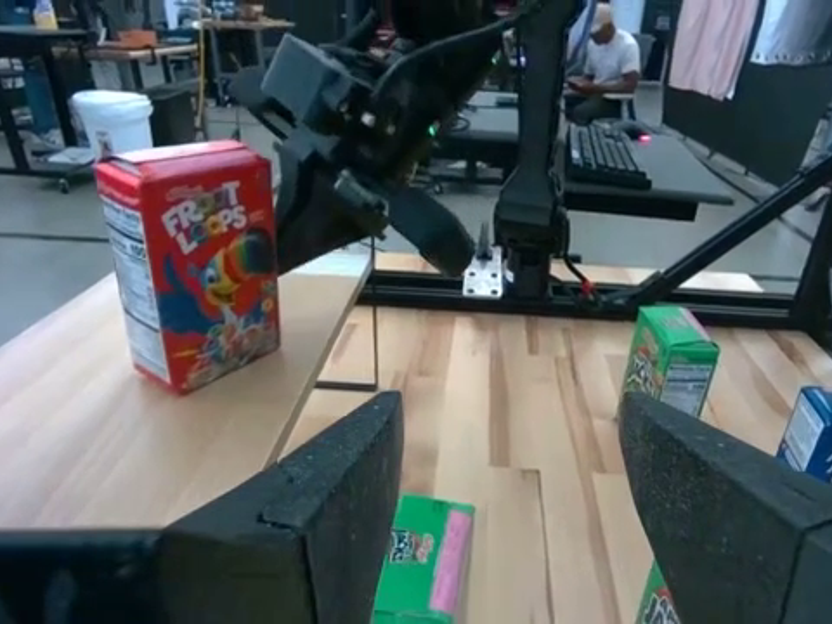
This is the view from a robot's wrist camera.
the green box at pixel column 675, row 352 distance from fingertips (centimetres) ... 36
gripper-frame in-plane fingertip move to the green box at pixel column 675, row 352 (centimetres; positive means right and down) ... 15, 12
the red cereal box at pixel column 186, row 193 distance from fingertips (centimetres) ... 23
